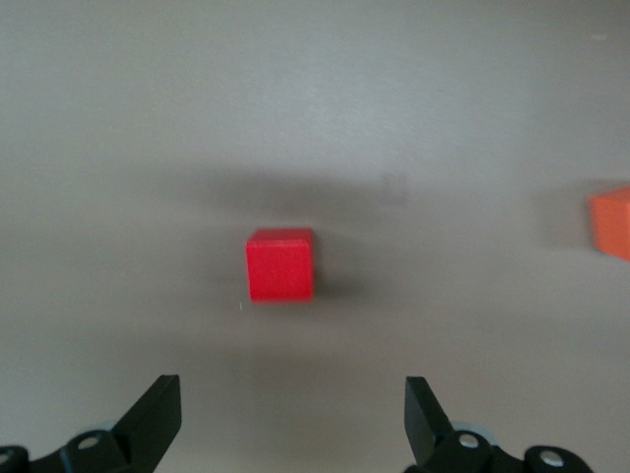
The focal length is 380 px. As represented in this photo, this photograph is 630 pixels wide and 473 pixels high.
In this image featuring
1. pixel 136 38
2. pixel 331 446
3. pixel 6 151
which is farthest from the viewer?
pixel 331 446

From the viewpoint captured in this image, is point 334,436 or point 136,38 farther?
point 334,436

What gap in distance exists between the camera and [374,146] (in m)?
0.313

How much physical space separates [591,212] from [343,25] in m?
0.253

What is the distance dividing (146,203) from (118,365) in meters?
0.169

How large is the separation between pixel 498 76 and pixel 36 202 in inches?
15.90

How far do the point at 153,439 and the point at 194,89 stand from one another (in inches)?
10.44

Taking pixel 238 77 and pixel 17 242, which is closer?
pixel 238 77

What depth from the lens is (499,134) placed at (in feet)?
1.009

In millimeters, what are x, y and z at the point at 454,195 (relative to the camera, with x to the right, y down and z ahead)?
(115, -38, 322)

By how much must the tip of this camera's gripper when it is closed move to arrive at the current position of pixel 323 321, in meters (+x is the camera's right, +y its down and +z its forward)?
(0.015, 0.013, 0.192)

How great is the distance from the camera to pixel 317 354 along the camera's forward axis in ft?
1.199

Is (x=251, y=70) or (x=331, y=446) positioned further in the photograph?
(x=331, y=446)

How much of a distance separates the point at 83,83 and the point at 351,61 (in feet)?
0.716

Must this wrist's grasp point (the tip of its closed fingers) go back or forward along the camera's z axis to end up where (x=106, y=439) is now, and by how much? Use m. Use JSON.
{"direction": "back", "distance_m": 0.060}

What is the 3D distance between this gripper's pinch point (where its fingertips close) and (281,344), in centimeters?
20.4

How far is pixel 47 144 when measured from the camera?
321 mm

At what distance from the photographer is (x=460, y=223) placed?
0.328 meters

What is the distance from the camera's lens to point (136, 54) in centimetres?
30.1

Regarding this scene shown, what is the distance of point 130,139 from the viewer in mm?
318

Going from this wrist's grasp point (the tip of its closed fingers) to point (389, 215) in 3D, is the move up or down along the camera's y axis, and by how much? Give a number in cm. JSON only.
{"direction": "up", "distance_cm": 8.4}

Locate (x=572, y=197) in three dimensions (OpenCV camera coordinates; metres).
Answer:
(0.214, -0.036, 0.319)

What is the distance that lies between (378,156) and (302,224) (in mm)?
86

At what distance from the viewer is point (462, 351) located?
1.179 feet

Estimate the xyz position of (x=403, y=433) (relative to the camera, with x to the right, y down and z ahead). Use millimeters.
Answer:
(86, 195, 385)

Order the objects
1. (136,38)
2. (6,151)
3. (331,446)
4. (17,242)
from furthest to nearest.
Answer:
(331,446) → (17,242) → (6,151) → (136,38)

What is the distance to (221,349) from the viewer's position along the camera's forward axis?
0.367 metres
